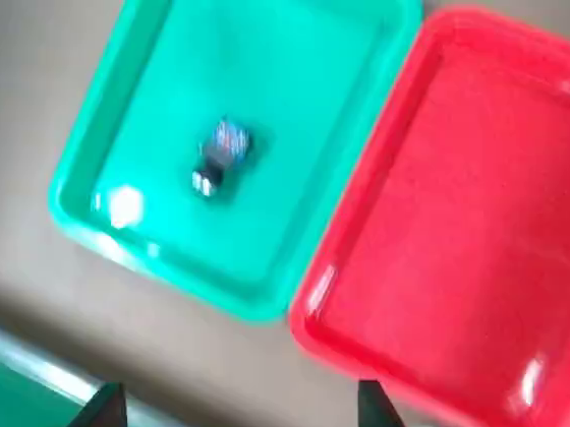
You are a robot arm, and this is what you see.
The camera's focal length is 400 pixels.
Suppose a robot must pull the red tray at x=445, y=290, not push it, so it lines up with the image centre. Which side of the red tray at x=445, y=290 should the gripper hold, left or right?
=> left
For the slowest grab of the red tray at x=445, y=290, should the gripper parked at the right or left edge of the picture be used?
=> left
